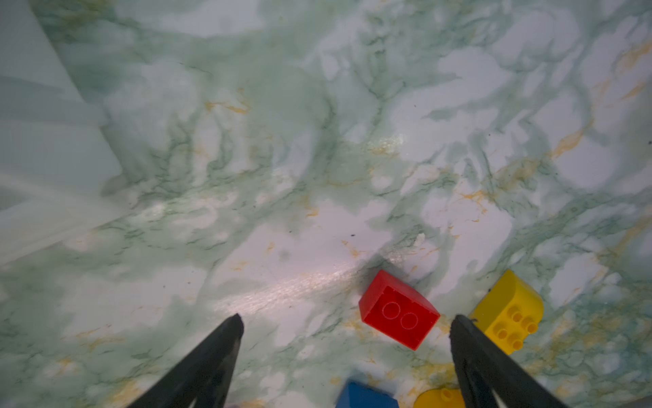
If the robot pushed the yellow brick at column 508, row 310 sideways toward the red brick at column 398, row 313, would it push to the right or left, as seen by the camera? left
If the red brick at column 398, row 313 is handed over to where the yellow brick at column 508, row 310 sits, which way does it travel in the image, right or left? right
